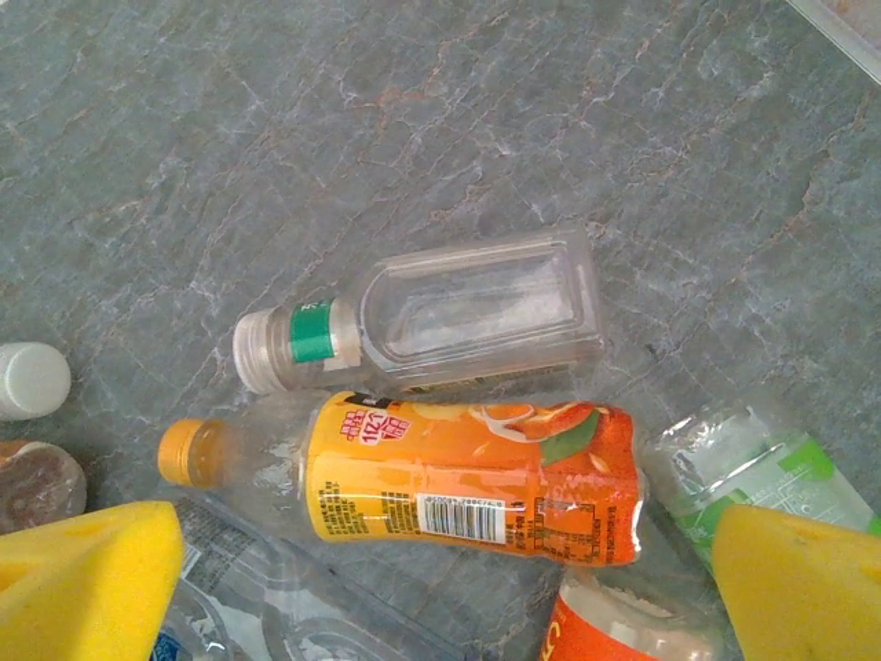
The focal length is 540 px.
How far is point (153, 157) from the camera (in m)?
0.337
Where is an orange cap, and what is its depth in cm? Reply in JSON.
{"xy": [190, 453], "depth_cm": 23.5}
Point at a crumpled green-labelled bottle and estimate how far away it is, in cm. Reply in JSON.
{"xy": [744, 462], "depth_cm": 18.6}
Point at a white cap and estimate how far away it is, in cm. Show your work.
Position in the image: (28, 379)
Endpoints: (35, 342), (35, 417)
Size in pixels = 417 - 342 = 75 px
Physical size ~ 3.9 cm
Depth = focal length * physical size / size in pixels = 540 * 3.9 / 75 = 28.1 cm
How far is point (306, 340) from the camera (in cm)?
23.4
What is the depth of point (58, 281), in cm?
32.7
